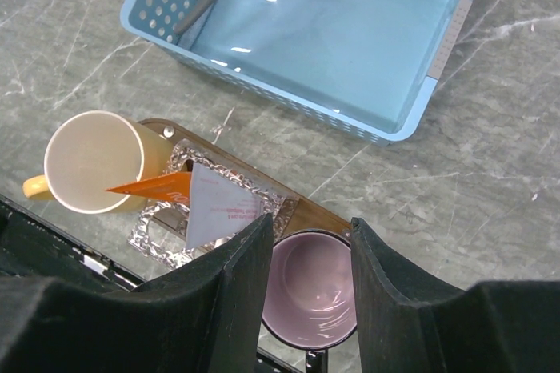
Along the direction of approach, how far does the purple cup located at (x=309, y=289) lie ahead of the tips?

2 in

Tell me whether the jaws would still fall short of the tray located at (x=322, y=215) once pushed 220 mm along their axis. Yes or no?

no

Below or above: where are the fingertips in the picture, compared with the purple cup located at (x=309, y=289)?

above

